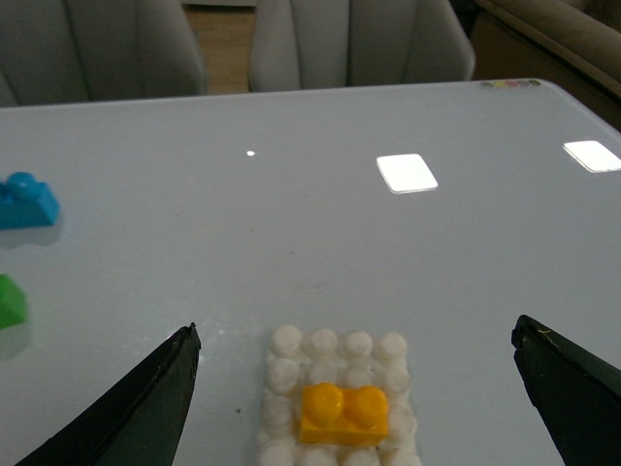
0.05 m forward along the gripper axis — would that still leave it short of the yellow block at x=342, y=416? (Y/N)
Y

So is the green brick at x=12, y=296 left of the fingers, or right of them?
left

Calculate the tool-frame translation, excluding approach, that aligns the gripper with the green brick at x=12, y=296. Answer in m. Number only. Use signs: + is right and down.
(-0.274, 0.145)

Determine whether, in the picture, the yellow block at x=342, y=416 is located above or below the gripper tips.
below

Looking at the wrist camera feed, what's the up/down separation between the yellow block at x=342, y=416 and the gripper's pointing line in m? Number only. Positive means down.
0.179

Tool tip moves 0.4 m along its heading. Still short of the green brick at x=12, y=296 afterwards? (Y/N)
N

